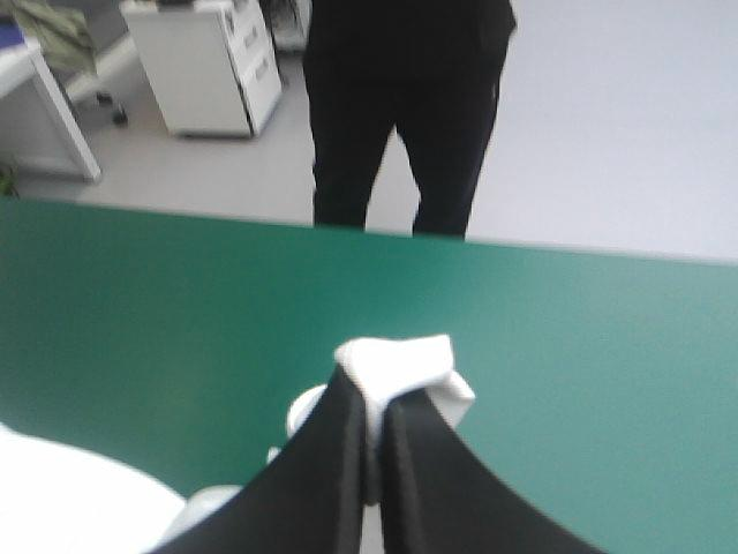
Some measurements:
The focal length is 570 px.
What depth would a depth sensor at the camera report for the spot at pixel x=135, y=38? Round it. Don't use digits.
Two hundred twenty-seven centimetres
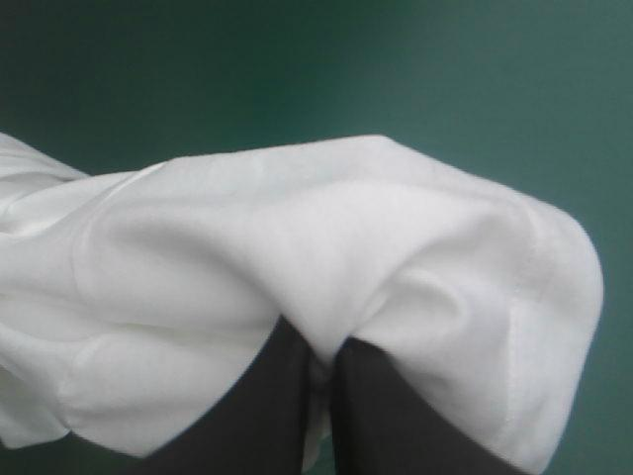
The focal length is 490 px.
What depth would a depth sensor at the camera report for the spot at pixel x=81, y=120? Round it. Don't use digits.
Forty-three centimetres
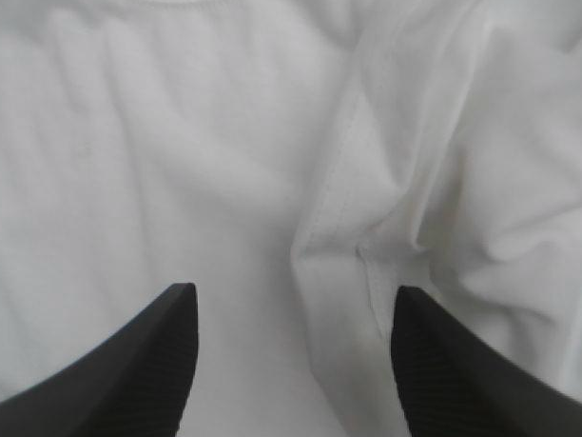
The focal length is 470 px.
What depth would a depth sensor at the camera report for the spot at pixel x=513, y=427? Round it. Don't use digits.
Seven centimetres
